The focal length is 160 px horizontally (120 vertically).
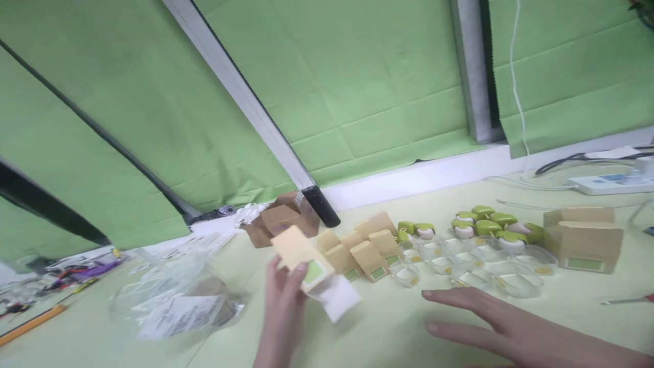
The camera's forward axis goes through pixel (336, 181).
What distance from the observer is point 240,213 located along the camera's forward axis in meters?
0.68

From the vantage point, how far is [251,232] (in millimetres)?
634

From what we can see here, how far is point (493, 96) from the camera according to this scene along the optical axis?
0.53 m

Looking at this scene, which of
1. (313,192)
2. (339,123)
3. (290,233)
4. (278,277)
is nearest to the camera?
(278,277)

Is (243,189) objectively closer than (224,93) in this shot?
No

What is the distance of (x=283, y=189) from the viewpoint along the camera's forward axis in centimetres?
86.6

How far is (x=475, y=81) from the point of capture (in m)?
0.51

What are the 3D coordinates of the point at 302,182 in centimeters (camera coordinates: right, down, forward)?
(-15.8, 0.4, 76.2)

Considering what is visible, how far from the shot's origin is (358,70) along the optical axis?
1.827 feet

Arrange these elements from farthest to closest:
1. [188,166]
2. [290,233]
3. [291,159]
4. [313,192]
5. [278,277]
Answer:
[188,166]
[291,159]
[313,192]
[290,233]
[278,277]

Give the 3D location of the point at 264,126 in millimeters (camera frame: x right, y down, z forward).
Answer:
(-286, -294, 652)

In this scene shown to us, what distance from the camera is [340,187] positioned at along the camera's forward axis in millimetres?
686

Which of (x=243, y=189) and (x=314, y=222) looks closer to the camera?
(x=314, y=222)

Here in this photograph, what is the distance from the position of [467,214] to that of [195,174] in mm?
1182

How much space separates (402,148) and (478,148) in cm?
27.9

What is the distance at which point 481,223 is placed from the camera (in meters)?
0.38

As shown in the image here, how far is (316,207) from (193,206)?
89.9cm

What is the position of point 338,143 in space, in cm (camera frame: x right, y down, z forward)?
(0.9, -21.9, 69.8)

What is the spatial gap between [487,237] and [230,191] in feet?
3.58

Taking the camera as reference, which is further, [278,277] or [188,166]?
[188,166]

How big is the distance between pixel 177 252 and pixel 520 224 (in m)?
1.34

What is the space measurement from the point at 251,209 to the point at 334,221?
356 mm

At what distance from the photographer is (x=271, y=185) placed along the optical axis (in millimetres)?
857
